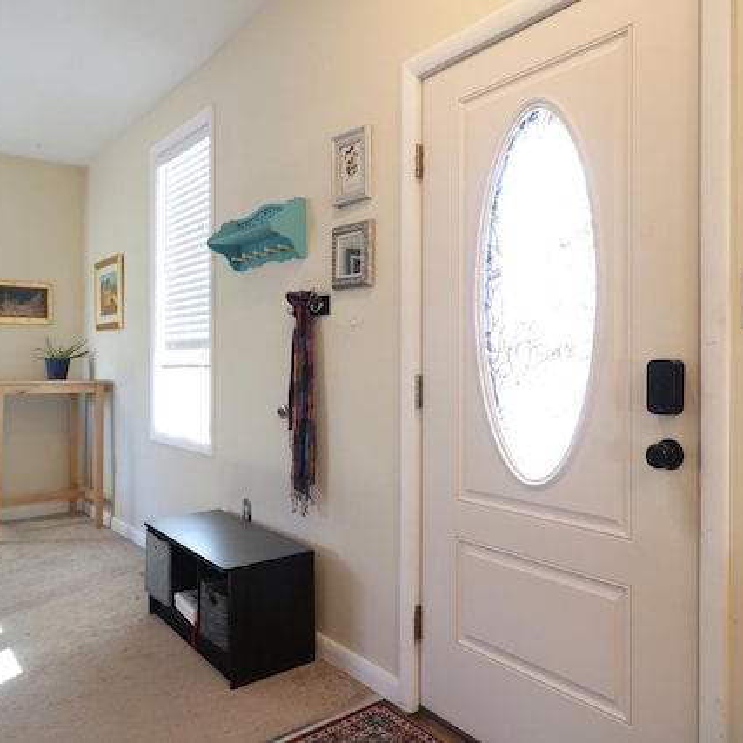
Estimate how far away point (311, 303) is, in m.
2.449
